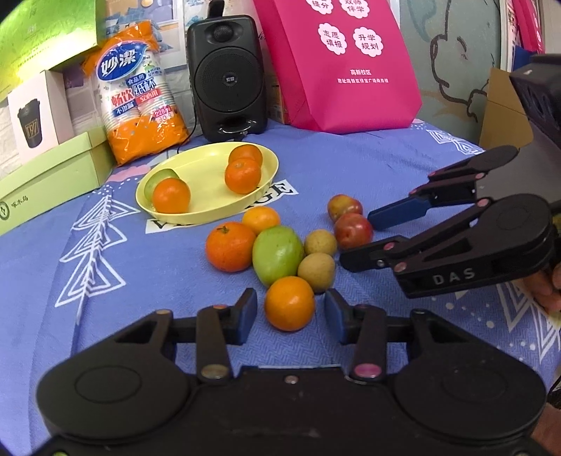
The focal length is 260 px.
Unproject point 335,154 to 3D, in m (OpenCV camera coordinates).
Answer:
(0.067, -0.112, 0.364)

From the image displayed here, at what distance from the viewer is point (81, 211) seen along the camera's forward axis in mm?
270

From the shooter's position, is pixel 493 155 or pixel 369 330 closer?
pixel 369 330

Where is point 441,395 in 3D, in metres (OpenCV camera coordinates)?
(0.035, 0.038, 0.044)

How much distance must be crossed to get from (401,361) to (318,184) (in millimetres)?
217

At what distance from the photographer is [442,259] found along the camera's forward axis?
4.25 inches

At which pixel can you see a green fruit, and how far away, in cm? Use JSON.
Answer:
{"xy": [160, 177], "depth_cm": 26.6}

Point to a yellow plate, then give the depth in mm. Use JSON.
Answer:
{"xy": [207, 210], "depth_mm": 243}

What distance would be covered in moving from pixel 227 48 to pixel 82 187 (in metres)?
0.327

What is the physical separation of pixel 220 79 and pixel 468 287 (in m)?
0.437

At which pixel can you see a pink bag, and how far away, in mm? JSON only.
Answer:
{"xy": [344, 63], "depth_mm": 403}

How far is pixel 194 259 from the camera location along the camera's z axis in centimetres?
20.7

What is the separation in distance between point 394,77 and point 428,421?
0.570 meters

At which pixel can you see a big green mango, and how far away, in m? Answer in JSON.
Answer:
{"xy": [276, 254], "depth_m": 0.172}

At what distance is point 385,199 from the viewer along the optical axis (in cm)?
27.0

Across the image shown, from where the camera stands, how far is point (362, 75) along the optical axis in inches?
16.51

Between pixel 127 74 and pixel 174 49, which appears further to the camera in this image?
pixel 174 49

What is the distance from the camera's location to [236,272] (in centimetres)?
19.5

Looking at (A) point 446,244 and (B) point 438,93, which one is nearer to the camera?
(A) point 446,244

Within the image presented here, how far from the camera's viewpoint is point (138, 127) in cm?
37.2

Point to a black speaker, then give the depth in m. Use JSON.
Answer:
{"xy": [226, 73], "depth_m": 0.367}

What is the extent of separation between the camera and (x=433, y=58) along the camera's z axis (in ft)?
2.132
